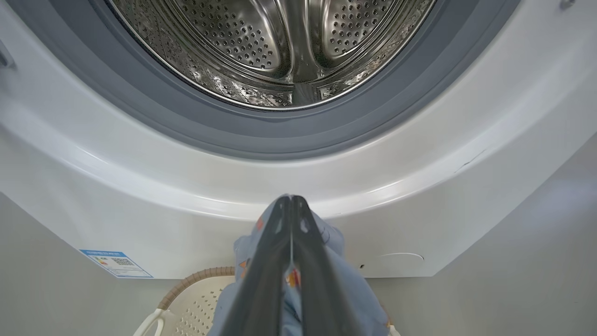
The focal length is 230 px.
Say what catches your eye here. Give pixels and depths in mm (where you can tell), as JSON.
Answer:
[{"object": "blue sticker", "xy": [116, 263], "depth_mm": 342}, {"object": "perforated steel drum", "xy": [260, 42]}, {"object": "grey rubber seal", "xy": [298, 135], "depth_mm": 220}]

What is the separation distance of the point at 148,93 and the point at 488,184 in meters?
0.327

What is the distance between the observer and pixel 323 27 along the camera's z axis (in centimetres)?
42.7

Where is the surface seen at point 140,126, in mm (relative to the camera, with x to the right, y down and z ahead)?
(-130, -30, 189)

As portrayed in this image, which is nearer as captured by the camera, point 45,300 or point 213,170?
point 213,170

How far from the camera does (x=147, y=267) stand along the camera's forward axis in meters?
0.349

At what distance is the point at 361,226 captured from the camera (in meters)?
0.284

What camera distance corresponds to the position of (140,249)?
1.009 ft

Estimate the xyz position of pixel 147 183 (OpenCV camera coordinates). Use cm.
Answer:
(-15.1, 2.1, 23.1)

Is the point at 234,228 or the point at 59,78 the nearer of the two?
the point at 59,78

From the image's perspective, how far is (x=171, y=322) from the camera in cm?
27.5

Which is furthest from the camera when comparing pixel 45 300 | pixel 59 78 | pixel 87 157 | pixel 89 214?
pixel 45 300

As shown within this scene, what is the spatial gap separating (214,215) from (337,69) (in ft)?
1.213

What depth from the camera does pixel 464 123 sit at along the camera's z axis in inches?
7.92

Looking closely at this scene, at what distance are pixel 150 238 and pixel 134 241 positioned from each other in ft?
0.078

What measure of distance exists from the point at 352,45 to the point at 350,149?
310 mm

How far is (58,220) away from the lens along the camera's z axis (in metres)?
0.258

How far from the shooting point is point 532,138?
0.194 m
